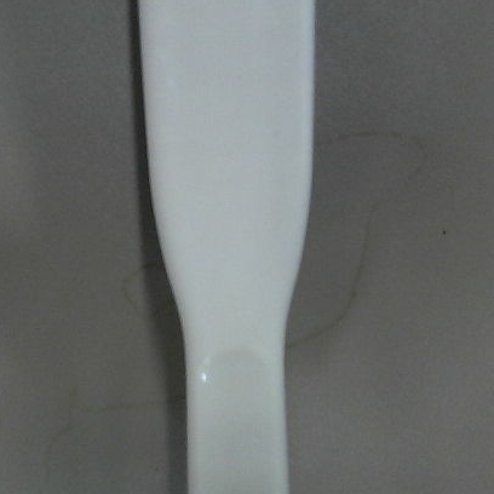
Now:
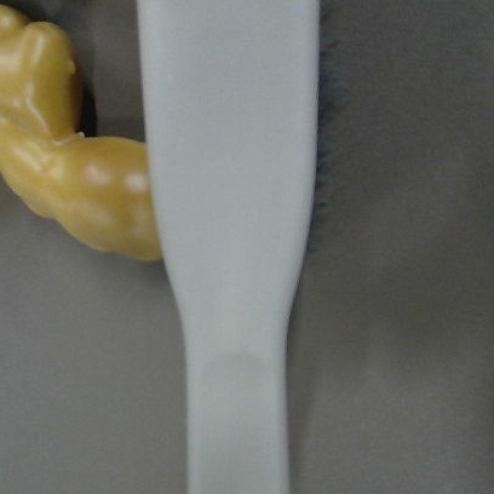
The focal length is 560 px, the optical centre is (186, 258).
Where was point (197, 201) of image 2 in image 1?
moved
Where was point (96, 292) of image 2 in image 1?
out of view
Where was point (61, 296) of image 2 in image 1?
out of view
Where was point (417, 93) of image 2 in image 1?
out of view
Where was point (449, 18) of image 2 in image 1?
out of view
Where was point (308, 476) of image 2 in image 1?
out of view
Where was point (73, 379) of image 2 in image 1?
out of view
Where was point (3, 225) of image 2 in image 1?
out of view
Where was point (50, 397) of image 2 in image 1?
out of view
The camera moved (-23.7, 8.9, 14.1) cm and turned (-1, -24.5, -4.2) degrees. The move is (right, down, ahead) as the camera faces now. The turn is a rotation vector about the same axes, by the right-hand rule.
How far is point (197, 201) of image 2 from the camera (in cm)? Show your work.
Match in image 1: it moved, so can't triangulate
Depth ≈ 12.1 cm
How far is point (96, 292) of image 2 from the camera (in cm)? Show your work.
Match in image 1: out of view, so can't triangulate
Depth ≈ 21.1 cm
